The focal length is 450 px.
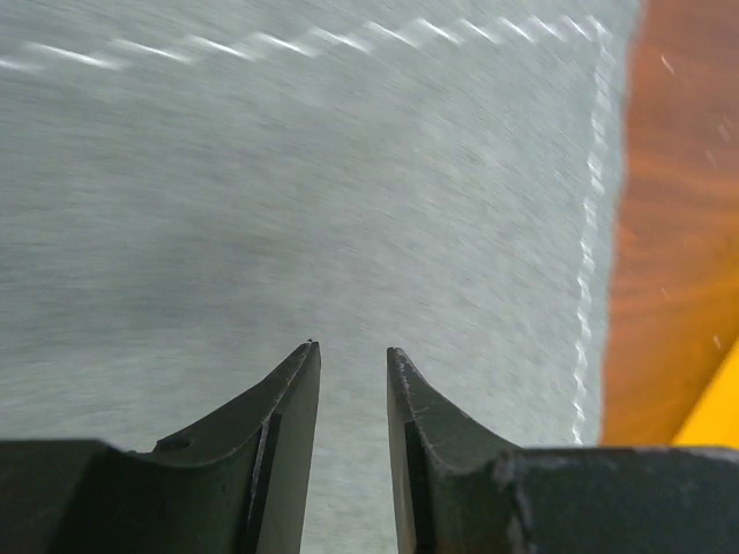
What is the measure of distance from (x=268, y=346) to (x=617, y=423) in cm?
28.6

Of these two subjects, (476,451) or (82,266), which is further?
(82,266)

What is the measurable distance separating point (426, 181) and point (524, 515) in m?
0.19

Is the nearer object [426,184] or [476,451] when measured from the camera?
[476,451]

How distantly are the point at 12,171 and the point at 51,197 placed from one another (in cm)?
1.2

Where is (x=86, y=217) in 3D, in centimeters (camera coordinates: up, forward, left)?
(2.2, 15.3, 10.0)

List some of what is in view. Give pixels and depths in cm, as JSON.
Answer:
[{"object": "napkin", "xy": [289, 173], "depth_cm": 18.0}]

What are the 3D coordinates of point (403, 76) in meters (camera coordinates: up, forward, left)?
(0.087, 0.190, -0.011)

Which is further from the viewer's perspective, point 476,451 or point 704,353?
point 704,353

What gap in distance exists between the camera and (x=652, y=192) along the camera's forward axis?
0.942 feet

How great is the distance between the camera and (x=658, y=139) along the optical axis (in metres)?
0.28

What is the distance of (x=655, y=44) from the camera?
25.3 cm

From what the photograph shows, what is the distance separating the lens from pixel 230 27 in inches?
6.18

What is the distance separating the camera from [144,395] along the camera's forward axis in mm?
177

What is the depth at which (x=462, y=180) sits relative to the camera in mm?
217

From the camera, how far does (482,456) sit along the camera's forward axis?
0.07 m

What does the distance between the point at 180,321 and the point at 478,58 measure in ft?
0.57

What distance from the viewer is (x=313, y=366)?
13.4 centimetres
